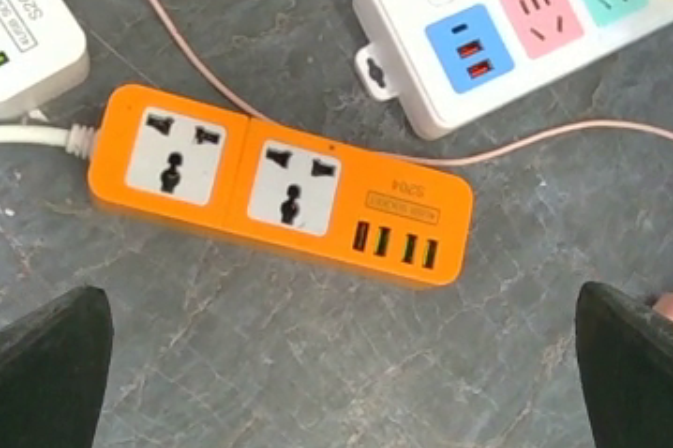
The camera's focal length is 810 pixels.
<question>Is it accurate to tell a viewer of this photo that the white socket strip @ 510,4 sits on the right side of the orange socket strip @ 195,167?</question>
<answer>yes</answer>
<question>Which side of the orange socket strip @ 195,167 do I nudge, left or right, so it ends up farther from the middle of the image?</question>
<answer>right</answer>
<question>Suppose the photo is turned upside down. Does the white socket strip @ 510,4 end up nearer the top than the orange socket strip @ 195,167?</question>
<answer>no</answer>
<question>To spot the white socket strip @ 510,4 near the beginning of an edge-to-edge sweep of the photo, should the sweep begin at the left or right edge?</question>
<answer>right</answer>
